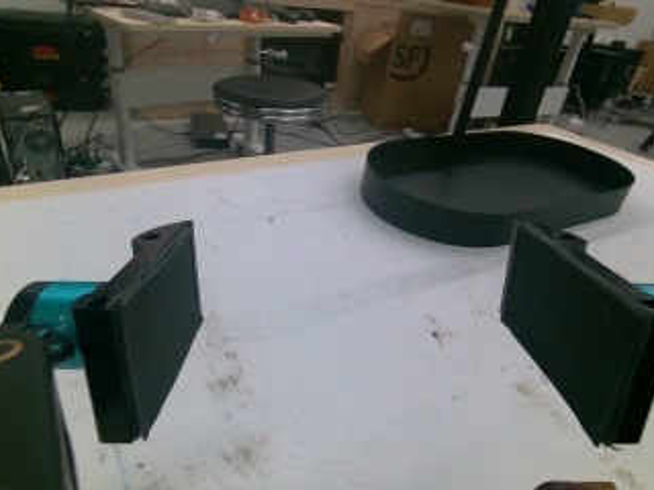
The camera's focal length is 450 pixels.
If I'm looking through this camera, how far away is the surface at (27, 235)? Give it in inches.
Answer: 11.4 inches
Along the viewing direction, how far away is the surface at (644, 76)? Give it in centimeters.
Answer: 364.0 centimeters
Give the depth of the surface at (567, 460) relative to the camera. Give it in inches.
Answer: 7.8 inches
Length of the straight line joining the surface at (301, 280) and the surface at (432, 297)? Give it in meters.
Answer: 0.084 meters
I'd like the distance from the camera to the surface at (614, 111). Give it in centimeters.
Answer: 355.4 centimeters
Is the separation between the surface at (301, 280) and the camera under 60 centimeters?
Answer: yes
